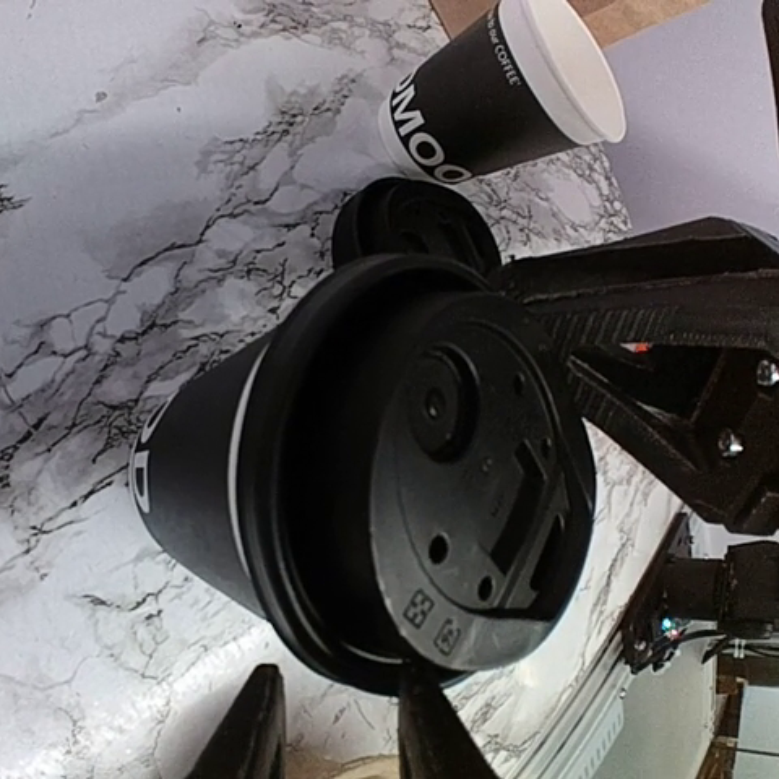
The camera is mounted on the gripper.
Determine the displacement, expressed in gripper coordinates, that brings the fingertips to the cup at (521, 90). Right 78mm, up 124mm, forward 174mm.
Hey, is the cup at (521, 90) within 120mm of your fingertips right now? No.
